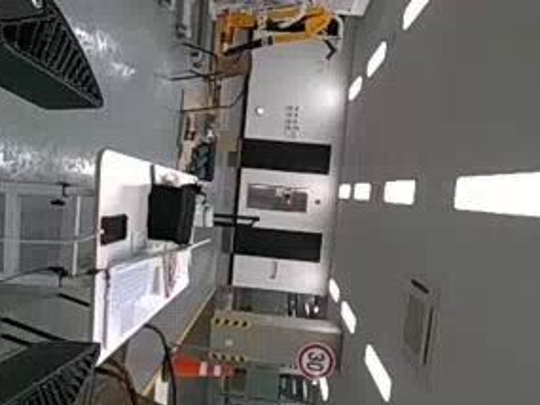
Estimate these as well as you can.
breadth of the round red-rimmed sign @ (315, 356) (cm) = 46.8
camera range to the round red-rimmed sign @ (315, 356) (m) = 5.303
